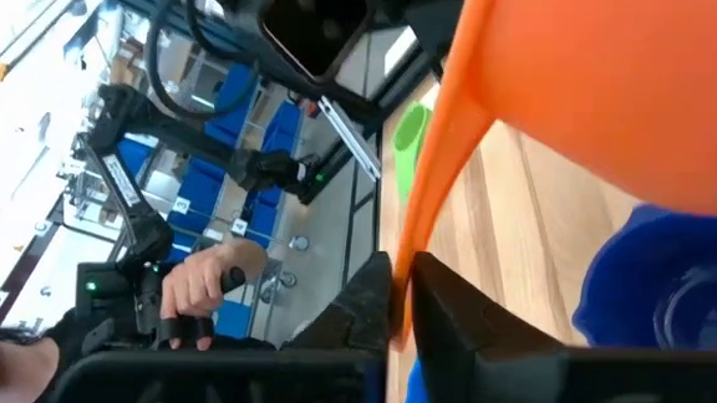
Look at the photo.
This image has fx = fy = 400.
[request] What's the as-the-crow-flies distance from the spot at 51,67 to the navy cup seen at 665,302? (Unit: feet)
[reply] about 13.7ft
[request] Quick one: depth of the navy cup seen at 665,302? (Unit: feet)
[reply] about 0.7ft
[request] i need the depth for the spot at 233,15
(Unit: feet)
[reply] about 0.5ft
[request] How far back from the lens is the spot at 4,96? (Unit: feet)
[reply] about 10.0ft
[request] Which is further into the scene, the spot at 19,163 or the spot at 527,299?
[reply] the spot at 19,163
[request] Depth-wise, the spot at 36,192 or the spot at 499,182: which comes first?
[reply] the spot at 499,182
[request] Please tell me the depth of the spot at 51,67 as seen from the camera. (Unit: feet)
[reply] about 10.6ft
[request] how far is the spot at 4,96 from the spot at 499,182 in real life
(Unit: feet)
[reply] about 13.1ft
